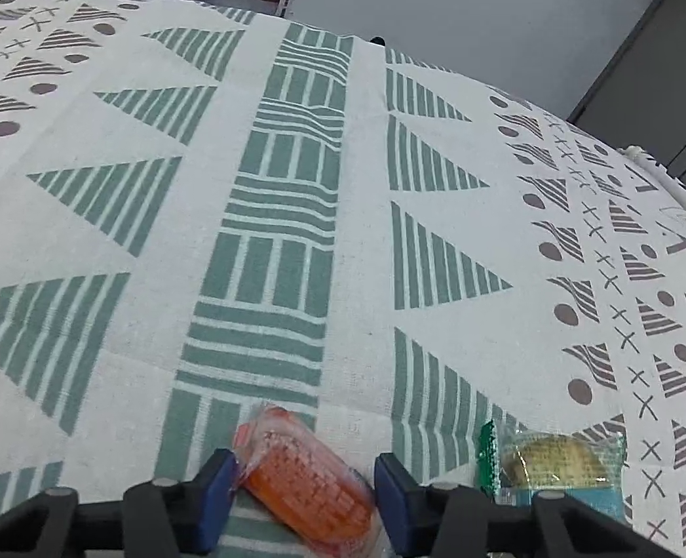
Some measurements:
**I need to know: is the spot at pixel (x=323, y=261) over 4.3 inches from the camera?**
Yep.

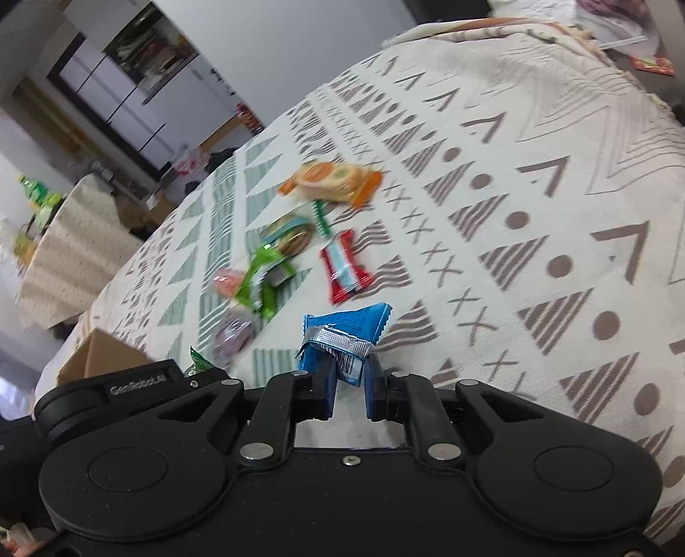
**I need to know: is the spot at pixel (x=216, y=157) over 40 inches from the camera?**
Yep.

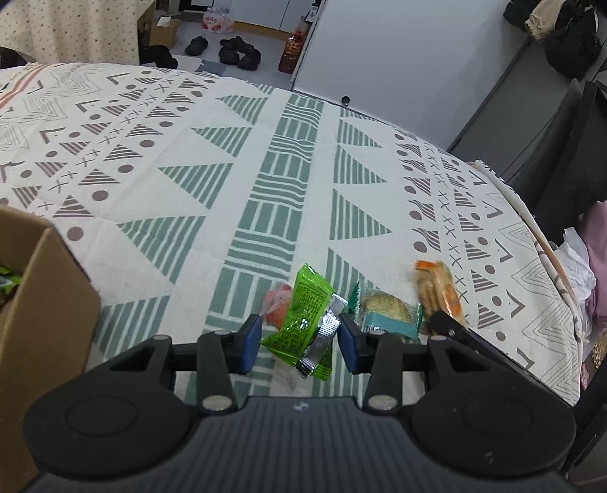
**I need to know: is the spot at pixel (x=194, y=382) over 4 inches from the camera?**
Yep.

